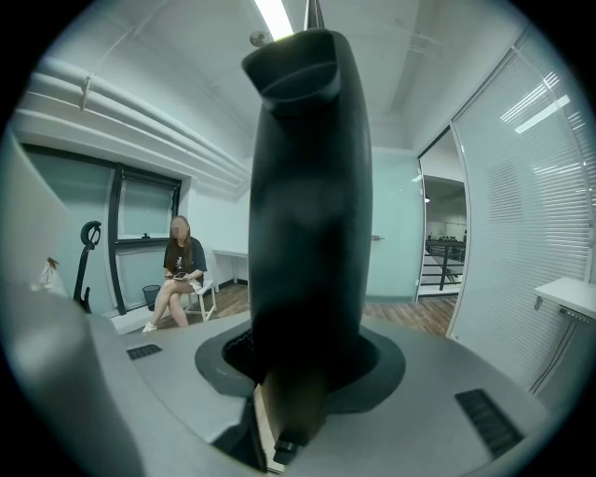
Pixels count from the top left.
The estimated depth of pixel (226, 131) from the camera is 78.8in.
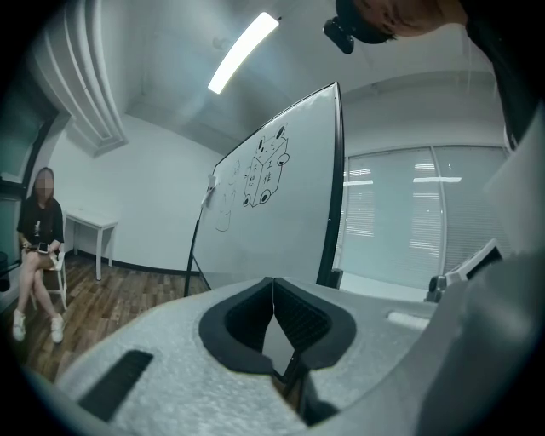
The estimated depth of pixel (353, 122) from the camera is 64.2in.
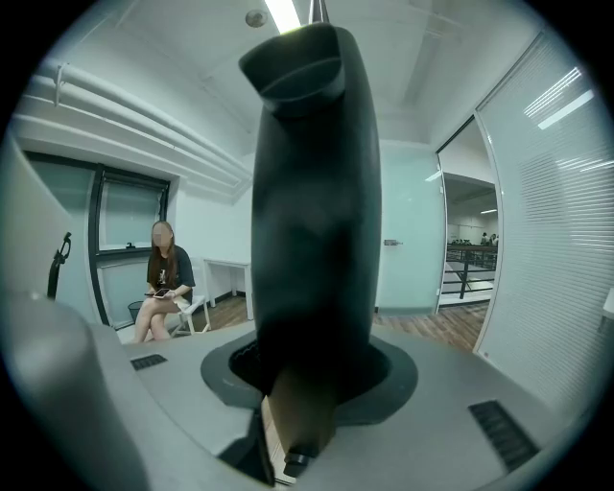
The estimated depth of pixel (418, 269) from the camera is 66.2in.
